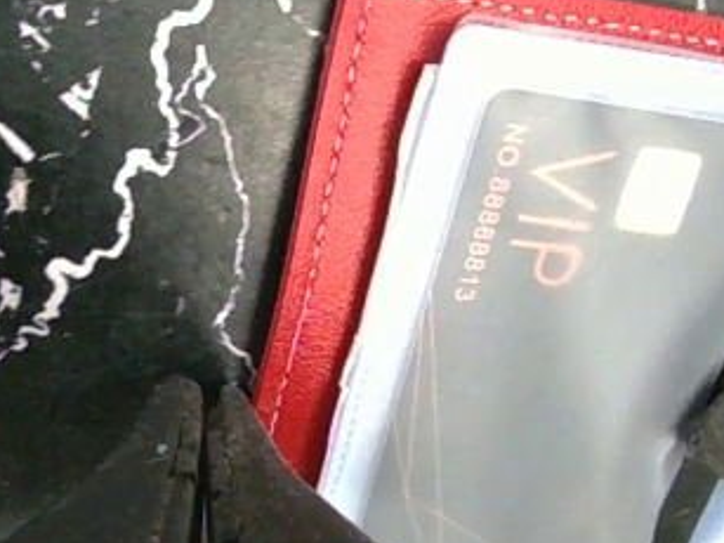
(1) Of the surface at (38,442) and the surface at (270,534), which has the smaller depth?
(A) the surface at (270,534) (B) the surface at (38,442)
Solution: (A) the surface at (270,534)
(2) Of the surface at (149,437) and the surface at (479,376), which has the smaller depth?
(A) the surface at (479,376) (B) the surface at (149,437)
Solution: (B) the surface at (149,437)
(3) Estimate how far from the lens the surface at (295,112) is.
(A) 0.061 m (B) 0.133 m
Solution: (B) 0.133 m
(4) Find the distance between the surface at (673,187) and the camera.
(A) 1.085 m (B) 0.553 m (C) 0.282 m (D) 0.143 m
Solution: (D) 0.143 m
